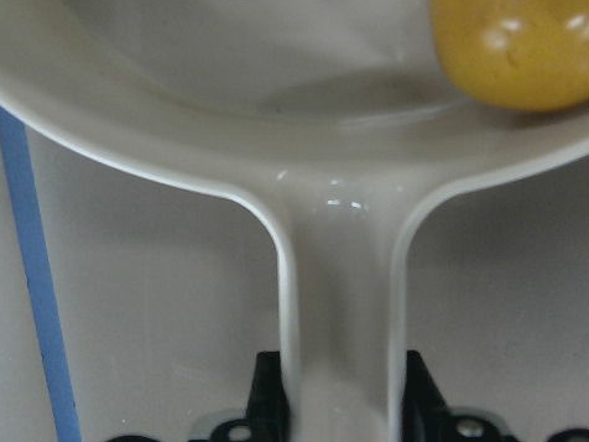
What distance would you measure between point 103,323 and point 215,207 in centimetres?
6.5

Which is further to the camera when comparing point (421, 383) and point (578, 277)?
point (578, 277)

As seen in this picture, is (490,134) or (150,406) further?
(150,406)

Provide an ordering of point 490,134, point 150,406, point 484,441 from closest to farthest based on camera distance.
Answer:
1. point 484,441
2. point 490,134
3. point 150,406

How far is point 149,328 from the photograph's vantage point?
0.220m

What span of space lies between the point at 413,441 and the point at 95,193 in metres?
0.137

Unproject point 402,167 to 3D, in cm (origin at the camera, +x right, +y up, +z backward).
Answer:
(2.8, 1.4, -15.1)

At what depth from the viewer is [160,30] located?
18.2cm

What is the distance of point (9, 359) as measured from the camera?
22.6 cm

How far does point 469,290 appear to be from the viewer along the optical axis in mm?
213

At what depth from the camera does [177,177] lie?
0.459 feet

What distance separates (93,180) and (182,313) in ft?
0.192

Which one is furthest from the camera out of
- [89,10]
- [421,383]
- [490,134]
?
[89,10]

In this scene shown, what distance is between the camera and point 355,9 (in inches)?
7.13

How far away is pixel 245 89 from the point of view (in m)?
0.188

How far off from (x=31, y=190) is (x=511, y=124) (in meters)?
0.160

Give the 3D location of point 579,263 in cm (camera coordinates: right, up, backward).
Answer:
(10.4, -1.5, -20.9)

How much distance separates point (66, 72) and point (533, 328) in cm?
18.4

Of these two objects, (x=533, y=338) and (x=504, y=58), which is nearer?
(x=504, y=58)

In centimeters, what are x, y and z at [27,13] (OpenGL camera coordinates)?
(-7.7, 6.0, -16.9)

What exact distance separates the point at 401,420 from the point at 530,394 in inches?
4.32

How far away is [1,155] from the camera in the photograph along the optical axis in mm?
202

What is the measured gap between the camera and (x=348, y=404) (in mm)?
152
